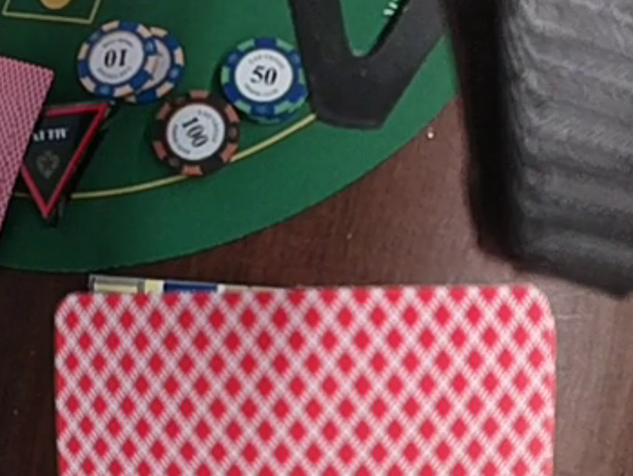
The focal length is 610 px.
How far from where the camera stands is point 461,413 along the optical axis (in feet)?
0.228

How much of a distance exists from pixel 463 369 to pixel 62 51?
284 millimetres

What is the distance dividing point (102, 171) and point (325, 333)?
0.236m

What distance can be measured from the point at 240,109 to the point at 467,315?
0.726ft

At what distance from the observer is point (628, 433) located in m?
0.275

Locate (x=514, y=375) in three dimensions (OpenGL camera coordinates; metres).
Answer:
(0.024, -0.016, -0.070)

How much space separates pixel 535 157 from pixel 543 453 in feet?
0.158

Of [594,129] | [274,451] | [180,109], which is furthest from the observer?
[180,109]

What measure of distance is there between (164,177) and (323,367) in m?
0.226

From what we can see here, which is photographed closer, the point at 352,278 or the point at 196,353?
the point at 196,353

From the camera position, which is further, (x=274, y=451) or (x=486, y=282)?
(x=486, y=282)

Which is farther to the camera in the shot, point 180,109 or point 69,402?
point 180,109

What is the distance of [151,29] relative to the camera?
284 millimetres

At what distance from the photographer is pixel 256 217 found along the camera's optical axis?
0.916 feet

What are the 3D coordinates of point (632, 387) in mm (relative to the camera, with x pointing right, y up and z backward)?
(163, -73, -278)

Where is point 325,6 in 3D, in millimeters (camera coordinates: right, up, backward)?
(2, 48, -120)

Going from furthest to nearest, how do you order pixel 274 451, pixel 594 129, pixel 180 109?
pixel 180 109 → pixel 274 451 → pixel 594 129

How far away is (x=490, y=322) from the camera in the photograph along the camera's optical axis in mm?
71

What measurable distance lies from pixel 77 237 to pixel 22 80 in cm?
8.3

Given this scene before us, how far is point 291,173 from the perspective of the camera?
0.282 m

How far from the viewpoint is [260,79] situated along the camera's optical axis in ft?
0.908

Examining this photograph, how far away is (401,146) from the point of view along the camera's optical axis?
0.287m

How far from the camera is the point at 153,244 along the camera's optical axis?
0.276m
